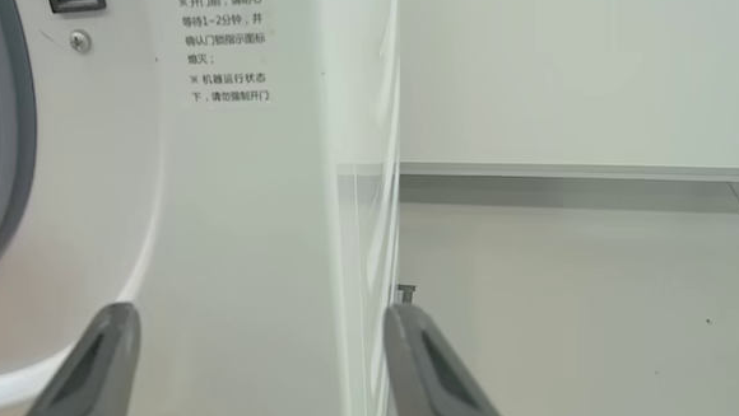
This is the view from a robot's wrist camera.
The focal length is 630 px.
Of the point at column 173, row 36 and the point at column 459, row 291, the one sitting further away is the point at column 459, row 291.
Of the point at column 334, row 288 and the point at column 706, row 31, the one sitting further away is the point at column 706, row 31.
Of the point at column 711, row 367 and the point at column 315, row 176, the one sitting further away is the point at column 711, row 367.
The distance from the camera to the point at column 269, row 293 is 23.5 centimeters.
The point at column 334, row 288 and the point at column 706, row 31 sit about 64.2 centimeters from each other.
